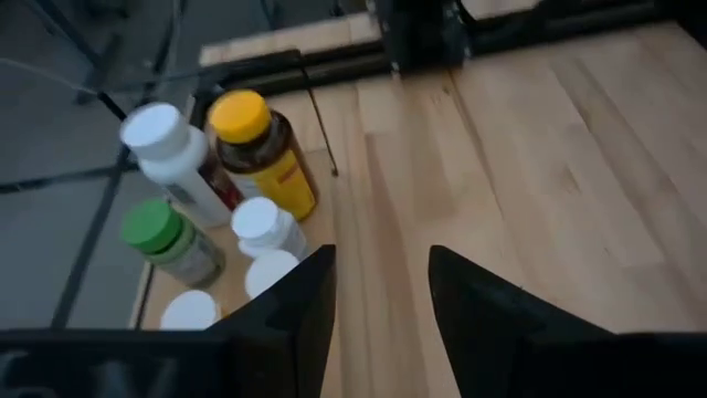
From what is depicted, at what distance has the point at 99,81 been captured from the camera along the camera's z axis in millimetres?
2200

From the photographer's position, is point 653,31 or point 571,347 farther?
point 653,31

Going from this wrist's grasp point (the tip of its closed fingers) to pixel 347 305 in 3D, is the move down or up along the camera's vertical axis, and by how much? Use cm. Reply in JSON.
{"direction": "down", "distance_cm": 8.8}

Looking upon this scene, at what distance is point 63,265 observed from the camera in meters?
1.548

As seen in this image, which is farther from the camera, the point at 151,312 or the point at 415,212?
the point at 415,212

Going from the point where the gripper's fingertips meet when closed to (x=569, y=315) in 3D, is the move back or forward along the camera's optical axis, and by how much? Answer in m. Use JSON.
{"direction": "back", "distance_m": 0.044}

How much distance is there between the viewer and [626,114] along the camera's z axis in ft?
1.458

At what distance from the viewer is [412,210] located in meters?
0.420

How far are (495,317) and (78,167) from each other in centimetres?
236.6

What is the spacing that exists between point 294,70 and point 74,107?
2.337 metres

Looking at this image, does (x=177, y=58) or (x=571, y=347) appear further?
(x=177, y=58)

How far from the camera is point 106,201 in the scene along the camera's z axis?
5.648ft

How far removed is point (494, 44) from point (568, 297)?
0.386 metres

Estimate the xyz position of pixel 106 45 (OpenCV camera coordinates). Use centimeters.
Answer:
(-170.9, -107.2, 242.4)

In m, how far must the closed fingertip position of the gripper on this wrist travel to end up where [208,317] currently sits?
0.211

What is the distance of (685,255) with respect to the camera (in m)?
0.341

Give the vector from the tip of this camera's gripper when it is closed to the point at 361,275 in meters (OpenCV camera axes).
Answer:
(-0.004, 0.060, 0.276)

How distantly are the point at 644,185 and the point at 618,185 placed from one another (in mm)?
26

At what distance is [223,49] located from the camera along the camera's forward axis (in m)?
0.677

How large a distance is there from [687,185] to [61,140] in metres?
2.659

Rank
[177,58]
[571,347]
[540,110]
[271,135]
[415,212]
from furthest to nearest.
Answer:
[177,58] → [540,110] → [415,212] → [271,135] → [571,347]

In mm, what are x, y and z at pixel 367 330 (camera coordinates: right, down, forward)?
(11, 126, 353)

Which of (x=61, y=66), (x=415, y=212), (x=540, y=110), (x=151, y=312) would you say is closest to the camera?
(x=151, y=312)

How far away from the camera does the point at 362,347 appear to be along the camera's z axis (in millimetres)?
345

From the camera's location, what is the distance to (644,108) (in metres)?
0.444

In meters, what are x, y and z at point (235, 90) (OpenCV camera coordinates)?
(-0.196, -0.183, 0.581)

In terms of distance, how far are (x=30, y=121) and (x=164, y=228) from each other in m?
2.718
